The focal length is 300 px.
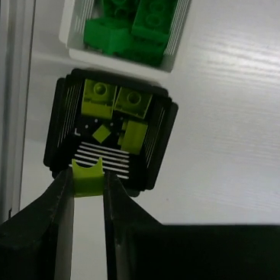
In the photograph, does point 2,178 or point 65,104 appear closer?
point 65,104

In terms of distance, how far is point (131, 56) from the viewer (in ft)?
0.898

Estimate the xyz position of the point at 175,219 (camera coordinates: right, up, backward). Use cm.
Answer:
(4.0, -9.2, -35.3)

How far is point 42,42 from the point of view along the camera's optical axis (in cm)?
29.4

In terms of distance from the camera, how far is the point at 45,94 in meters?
0.309

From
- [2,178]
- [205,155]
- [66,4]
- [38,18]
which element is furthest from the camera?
[2,178]

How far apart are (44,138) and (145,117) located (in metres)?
0.116

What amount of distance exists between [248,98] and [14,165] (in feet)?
0.896

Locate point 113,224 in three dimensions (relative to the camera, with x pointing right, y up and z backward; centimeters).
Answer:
(-0.7, -2.3, -8.0)

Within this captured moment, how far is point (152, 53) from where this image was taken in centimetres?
27.4

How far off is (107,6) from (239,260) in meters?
0.273

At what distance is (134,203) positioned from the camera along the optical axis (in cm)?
10.0

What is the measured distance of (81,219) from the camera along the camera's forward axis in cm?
35.2

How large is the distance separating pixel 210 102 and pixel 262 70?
5.7 cm

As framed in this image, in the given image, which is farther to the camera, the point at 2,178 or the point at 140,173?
the point at 2,178

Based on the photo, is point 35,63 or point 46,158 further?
point 35,63

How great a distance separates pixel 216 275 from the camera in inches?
1.24

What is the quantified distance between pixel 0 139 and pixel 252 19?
0.314m

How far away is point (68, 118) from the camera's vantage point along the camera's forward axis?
25.9cm

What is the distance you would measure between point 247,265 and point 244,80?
300mm

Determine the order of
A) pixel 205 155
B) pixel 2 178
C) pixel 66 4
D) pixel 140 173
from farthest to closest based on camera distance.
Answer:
pixel 2 178, pixel 205 155, pixel 140 173, pixel 66 4

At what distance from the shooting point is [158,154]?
22.1 cm

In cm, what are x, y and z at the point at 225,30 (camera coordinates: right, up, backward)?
(8.0, 10.4, -29.6)
